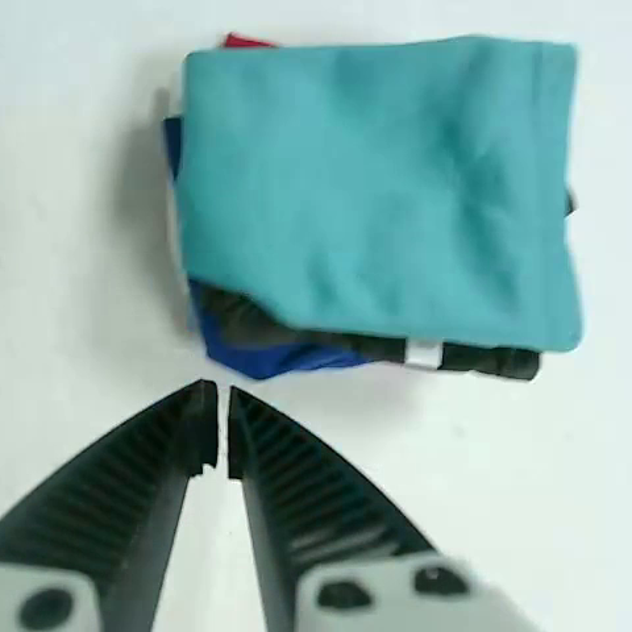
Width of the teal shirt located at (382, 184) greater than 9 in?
no
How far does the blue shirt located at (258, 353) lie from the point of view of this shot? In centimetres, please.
26.0 cm
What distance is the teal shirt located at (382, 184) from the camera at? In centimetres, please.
26.5 cm
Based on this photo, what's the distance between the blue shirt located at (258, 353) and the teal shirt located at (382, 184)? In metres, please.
0.093 m
